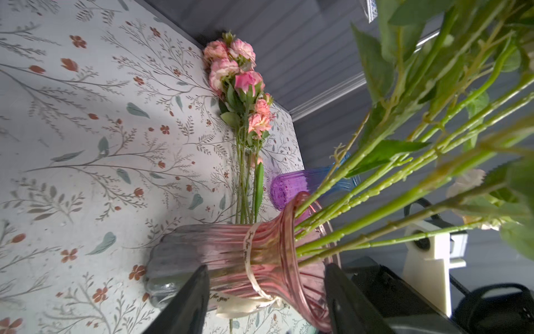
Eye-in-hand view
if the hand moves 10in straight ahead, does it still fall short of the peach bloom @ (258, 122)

Yes.

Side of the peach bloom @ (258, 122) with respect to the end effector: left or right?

left

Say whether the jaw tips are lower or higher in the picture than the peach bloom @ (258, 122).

Lower.

